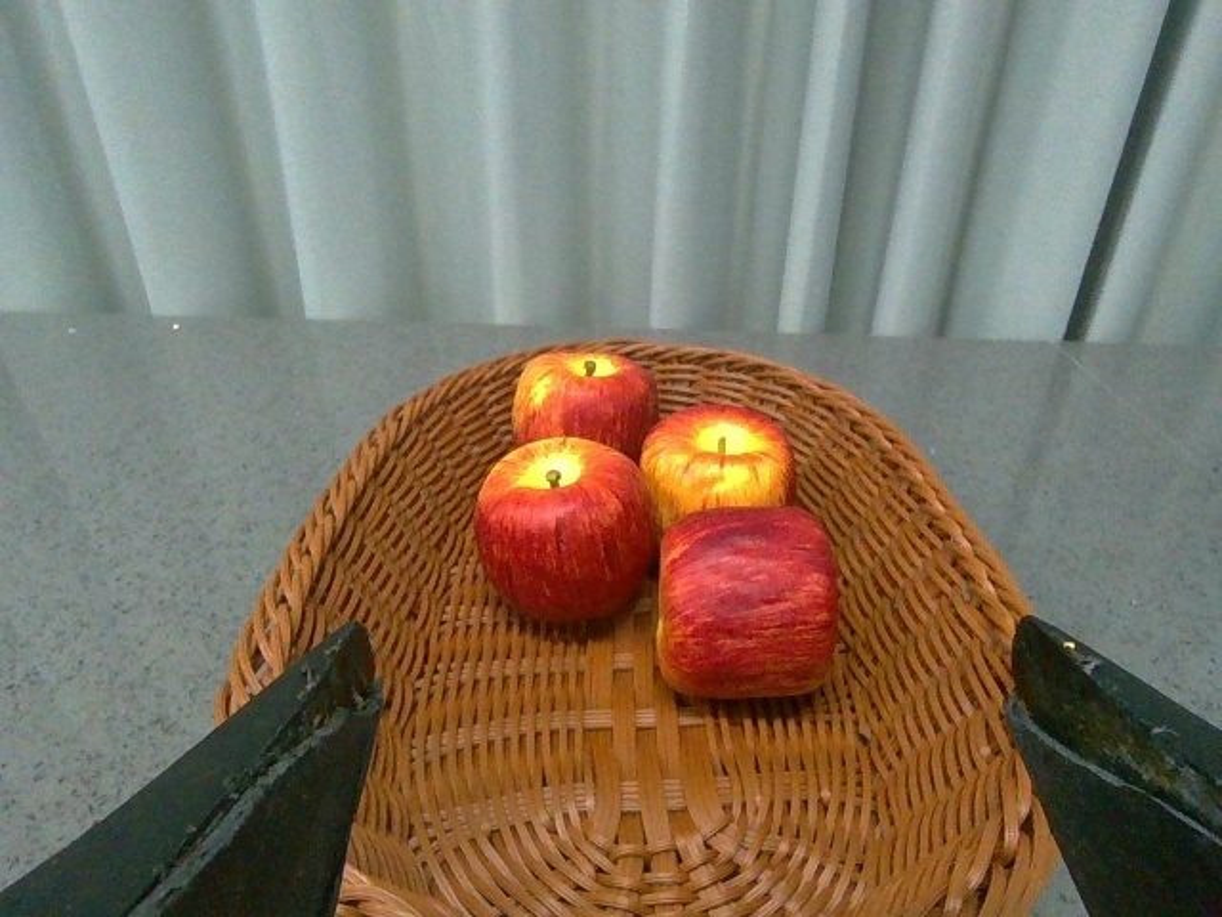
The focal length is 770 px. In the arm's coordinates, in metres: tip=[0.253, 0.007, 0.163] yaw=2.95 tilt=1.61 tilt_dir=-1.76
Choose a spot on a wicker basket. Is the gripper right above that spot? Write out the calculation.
Wicker basket: at (545, 782)
Going straight down, the gripper lands: below the image
Offset right in the image ≈ -0.027 m
Offset up in the image ≈ 0.092 m
Image right, in the arm's axes = (cos(yaw), sin(yaw)) = (cos(2.95), sin(2.95)) = (-0.982, 0.190)
Image up, in the arm's axes = (-sin(yaw), cos(yaw)) = (-0.190, -0.982)
Move = offset right × image right + offset up × image up = -0.027 × (-0.982, 0.190) + 0.092 × (-0.190, -0.982) = (0.009, -0.095) m
Goal = tip + move = (0.253, 0.007) + (0.009, -0.095) = (0.262, -0.088) m
Distance to move = √(0.009² + (-0.095)²) = 0.095 m
Lined up (within 0.02 m)? 0.095 ≥ 0.02, so no
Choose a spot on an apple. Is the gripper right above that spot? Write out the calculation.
Apple: at (749, 593)
Going straight down, the gripper lands: below the image
Offset right in the image ≈ 0.038 m
Offset up in the image ≈ 0.118 m
Image right, in the arm's axes = (cos(yaw), sin(yaw)) = (cos(2.95), sin(2.95)) = (-0.982, 0.190)
Image up, in the arm's axes = (-sin(yaw), cos(yaw)) = (-0.190, -0.982)
Move = offset right × image right + offset up × image up = 0.038 × (-0.982, 0.190) + 0.118 × (-0.190, -0.982) = (-0.060, -0.109) m
Goal = tip + move = (0.253, 0.007) + (-0.060, -0.109) = (0.193, -0.102) m
Distance to move = √((-0.060)² + (-0.109)²) = 0.124 m
Lined up (within 0.02 m)? 0.124 ≥ 0.02, so no
